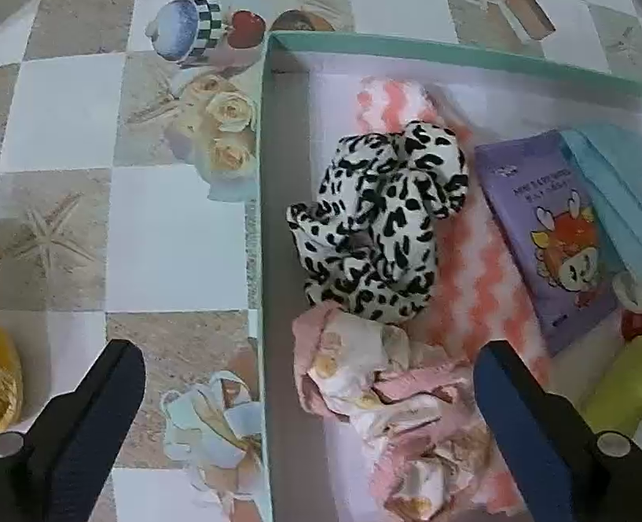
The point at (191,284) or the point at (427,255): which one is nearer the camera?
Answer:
The point at (427,255).
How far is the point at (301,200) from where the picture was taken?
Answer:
21.3 cm.
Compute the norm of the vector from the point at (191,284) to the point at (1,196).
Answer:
10.7 cm.
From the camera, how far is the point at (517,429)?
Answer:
8.8 cm.
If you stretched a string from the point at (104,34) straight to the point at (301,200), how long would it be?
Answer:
14.4 cm.
